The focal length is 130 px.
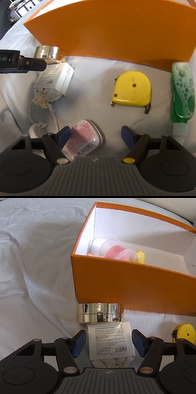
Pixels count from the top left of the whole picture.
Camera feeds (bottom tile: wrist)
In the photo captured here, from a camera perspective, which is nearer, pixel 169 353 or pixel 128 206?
pixel 169 353

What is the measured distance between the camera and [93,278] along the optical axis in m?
0.17

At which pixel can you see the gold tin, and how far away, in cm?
[99, 313], 17.4 cm

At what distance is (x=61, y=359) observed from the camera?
67 millimetres

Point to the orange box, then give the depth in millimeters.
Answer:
(143, 289), 176 millimeters

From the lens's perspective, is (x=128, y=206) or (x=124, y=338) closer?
(x=124, y=338)

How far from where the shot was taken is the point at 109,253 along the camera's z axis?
248 millimetres

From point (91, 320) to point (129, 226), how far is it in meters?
0.26

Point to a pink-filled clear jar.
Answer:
(117,250)

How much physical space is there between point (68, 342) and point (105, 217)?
0.30 m

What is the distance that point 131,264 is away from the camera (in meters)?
0.14

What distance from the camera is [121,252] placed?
244mm

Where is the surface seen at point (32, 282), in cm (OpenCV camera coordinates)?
(-14.1, -2.9, 25.0)

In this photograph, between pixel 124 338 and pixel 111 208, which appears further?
pixel 111 208

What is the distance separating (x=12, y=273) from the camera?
0.26m

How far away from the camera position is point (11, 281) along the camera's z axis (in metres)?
0.25

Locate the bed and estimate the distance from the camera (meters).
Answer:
[13, 263], 0.280 meters

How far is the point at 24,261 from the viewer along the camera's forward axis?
28.5 cm

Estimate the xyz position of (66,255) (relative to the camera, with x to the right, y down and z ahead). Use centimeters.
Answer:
(-7.8, -10.1, 30.2)

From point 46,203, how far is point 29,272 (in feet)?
1.75

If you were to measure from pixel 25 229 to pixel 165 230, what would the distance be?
46.3 centimetres
